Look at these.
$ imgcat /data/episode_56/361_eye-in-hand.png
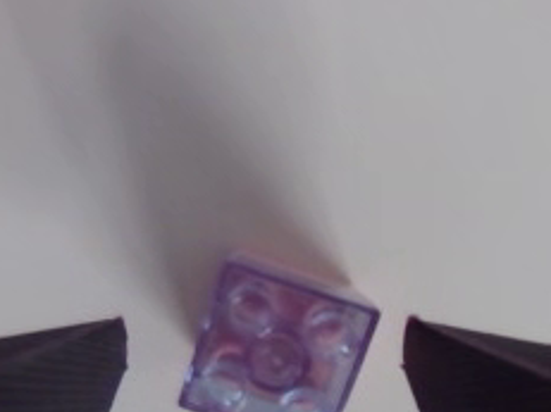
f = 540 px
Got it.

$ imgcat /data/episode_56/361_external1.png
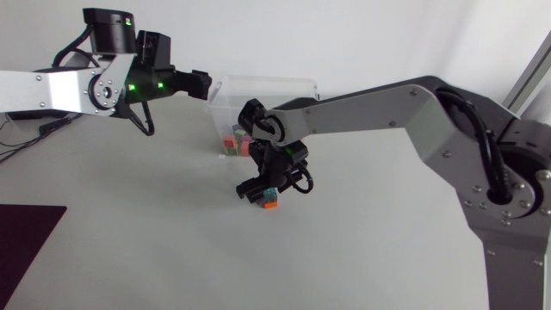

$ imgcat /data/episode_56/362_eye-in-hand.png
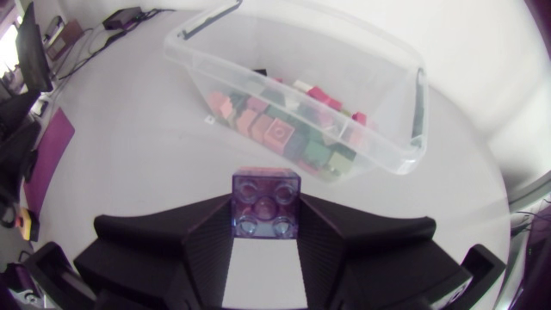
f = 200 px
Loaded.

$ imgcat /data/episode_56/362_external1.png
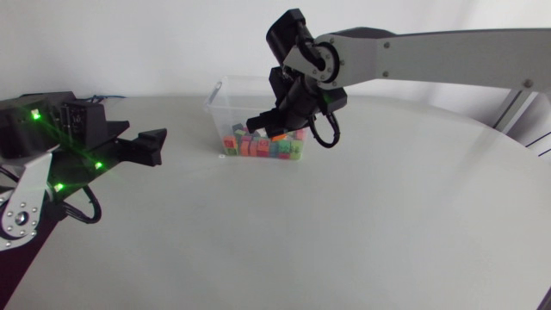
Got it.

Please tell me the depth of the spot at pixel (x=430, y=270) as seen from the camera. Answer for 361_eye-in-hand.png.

The spot at pixel (x=430, y=270) sits about 13.7 centimeters away.

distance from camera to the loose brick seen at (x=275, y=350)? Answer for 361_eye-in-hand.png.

About 10.0 centimeters.

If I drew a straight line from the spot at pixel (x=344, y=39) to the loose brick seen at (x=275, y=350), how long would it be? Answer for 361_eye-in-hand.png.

About 8.4 centimeters, straight-line.

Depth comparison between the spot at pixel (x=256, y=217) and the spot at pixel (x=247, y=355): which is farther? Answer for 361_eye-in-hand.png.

That would be the spot at pixel (x=256, y=217).

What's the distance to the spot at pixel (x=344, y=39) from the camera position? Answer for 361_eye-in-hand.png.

About 13.9 centimeters.

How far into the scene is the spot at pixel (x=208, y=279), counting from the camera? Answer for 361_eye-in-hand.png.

Depth: 13.8 centimeters.

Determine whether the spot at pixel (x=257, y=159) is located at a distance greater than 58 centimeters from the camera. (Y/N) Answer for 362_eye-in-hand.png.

N

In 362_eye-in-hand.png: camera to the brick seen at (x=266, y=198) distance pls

It's roughly 9.0 centimeters from the lens.

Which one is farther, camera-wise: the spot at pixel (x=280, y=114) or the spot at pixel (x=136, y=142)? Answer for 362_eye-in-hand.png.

The spot at pixel (x=136, y=142), it's more distant.

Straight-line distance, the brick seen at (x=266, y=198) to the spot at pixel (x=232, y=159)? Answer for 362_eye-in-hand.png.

approx 22.1 centimeters

